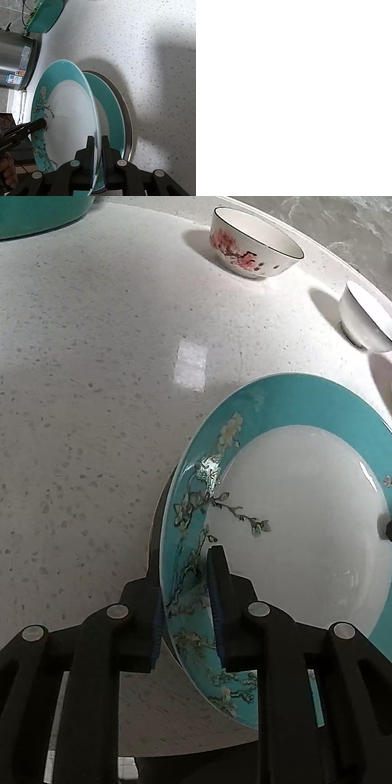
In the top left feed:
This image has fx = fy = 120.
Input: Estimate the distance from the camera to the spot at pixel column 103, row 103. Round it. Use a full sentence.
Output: In this image, the depth of the spot at pixel column 103, row 103 is roughly 14 centimeters.
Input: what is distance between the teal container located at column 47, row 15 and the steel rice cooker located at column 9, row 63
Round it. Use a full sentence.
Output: From the teal container located at column 47, row 15 to the steel rice cooker located at column 9, row 63 it is 21 centimeters.
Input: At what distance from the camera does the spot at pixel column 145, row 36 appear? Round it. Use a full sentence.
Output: As far as I can tell, the spot at pixel column 145, row 36 is 14 centimeters from the camera.
